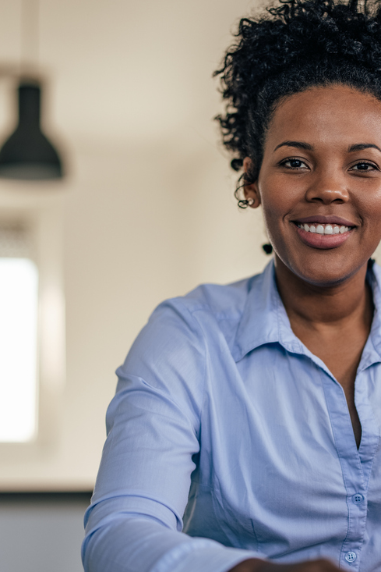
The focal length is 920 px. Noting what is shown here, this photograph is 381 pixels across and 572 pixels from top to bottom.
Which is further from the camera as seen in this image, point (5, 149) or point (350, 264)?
point (5, 149)

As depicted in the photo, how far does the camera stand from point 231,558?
33.4 inches

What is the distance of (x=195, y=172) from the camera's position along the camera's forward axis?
21.1 ft

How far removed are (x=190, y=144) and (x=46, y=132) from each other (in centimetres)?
224

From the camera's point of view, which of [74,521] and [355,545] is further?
[74,521]

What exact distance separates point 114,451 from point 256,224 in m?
4.10

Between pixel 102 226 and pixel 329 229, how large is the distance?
16.9 feet

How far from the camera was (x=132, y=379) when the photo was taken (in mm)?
1209

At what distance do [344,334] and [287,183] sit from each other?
10.0 inches

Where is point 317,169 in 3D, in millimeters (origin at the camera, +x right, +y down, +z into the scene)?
(192, -175, 1385)

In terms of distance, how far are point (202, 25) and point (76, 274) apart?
8.09 ft

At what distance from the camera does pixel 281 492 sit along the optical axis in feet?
4.08

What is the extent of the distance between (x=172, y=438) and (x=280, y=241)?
41 cm

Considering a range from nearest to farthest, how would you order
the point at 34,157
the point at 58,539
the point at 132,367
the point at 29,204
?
the point at 132,367
the point at 58,539
the point at 34,157
the point at 29,204

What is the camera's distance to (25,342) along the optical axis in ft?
20.7

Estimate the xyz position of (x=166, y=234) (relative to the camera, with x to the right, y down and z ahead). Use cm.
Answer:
(-17, -37, 661)

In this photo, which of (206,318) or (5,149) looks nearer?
(206,318)

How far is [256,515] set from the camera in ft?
4.06

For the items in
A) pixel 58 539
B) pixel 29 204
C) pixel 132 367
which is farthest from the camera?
pixel 29 204

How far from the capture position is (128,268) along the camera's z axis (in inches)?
256

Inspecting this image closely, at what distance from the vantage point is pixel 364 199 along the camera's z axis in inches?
54.7

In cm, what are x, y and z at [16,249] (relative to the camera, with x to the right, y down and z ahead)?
(-121, -25, 645)

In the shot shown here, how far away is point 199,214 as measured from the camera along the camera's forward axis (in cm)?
634
